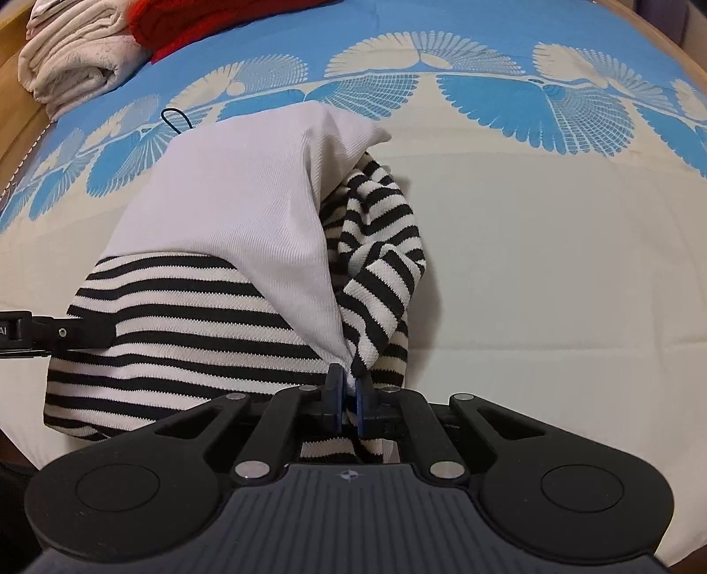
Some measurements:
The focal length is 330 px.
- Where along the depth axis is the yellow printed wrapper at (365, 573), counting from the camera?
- No yellow printed wrapper in view
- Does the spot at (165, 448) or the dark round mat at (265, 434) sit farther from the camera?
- Dark round mat not visible
